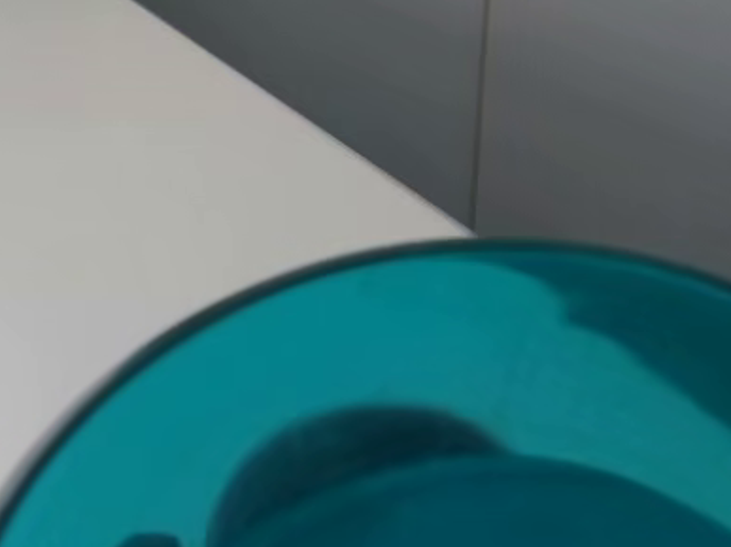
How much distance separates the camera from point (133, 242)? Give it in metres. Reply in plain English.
Along the camera's viewing axis, point (133, 242) is 0.518 metres out.
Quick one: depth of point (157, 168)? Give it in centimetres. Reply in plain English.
Measured from the camera, point (157, 168) is 56.2 centimetres away.
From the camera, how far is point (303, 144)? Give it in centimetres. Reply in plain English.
Seen from the camera, point (303, 144) lies at a depth of 57.5 centimetres.
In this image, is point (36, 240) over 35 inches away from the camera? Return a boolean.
false
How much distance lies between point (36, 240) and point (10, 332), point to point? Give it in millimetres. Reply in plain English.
In the real scene, point (36, 240) and point (10, 332) are separated by 59 millimetres, point to point.
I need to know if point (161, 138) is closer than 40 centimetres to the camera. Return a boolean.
false
